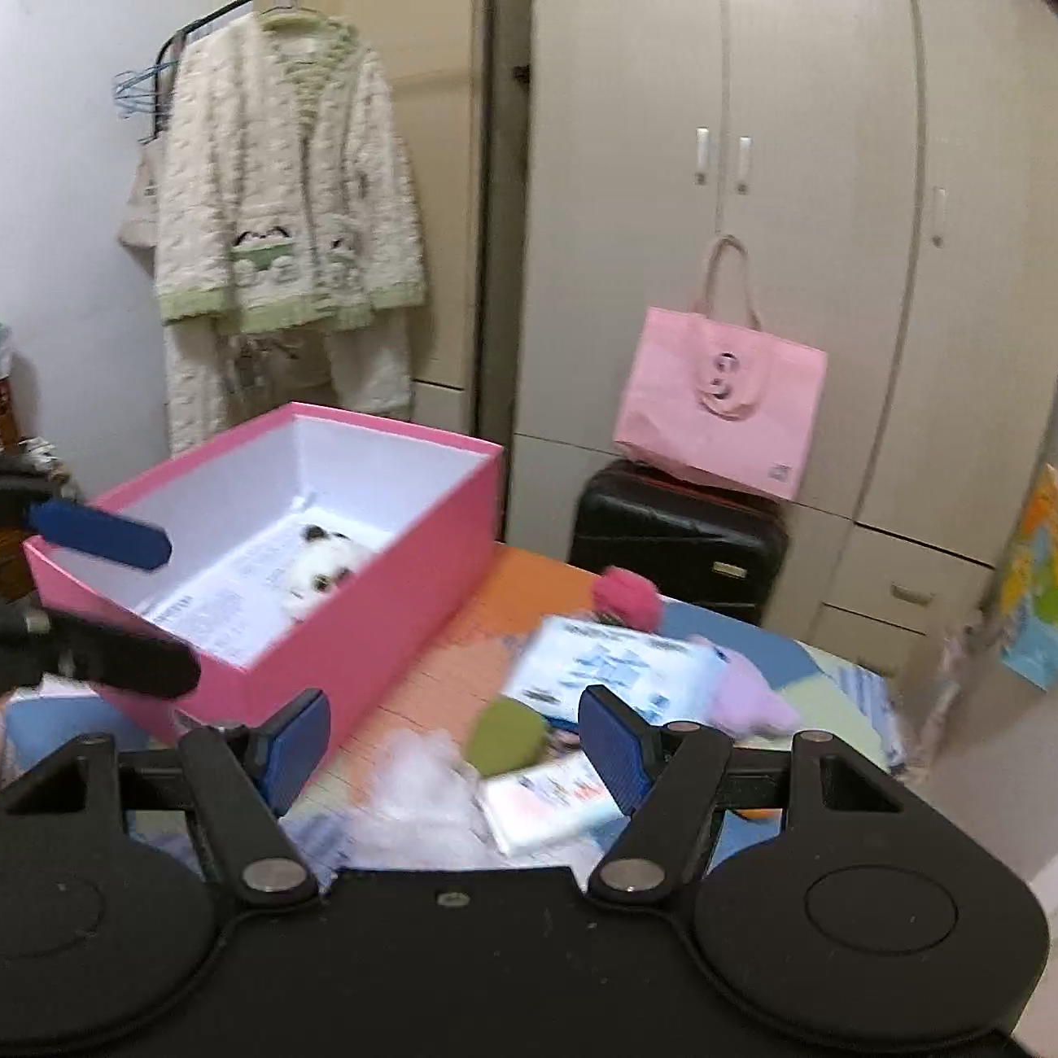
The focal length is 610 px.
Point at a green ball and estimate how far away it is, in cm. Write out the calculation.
Position in the image: (508, 734)
Endpoints: (474, 727), (540, 760)
Apparent size = √((540 - 474)² + (760 - 727)²) = 74 px
True size ≈ 4.1 cm
Depth = focal length · true size / apparent size = 610 · 4.1 / 74 = 33.8 cm
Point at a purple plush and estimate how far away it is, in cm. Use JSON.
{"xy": [748, 684], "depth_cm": 34.2}
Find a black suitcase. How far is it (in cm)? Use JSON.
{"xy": [674, 529], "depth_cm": 90.5}
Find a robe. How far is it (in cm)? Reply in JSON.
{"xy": [283, 219], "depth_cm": 91.9}
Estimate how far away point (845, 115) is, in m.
0.62
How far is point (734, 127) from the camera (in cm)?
73.1
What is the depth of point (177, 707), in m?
0.29
